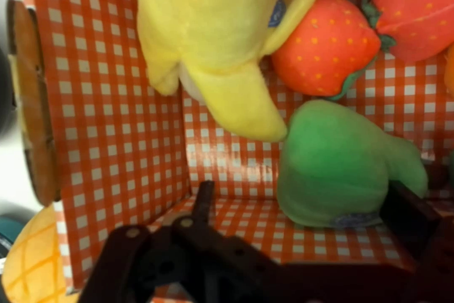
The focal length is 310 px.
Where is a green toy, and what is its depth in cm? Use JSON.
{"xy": [343, 159], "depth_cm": 14.7}
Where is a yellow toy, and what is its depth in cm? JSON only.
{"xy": [207, 38], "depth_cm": 12.4}
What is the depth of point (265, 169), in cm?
20.9
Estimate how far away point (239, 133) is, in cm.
15.4
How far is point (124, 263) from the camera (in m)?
0.093
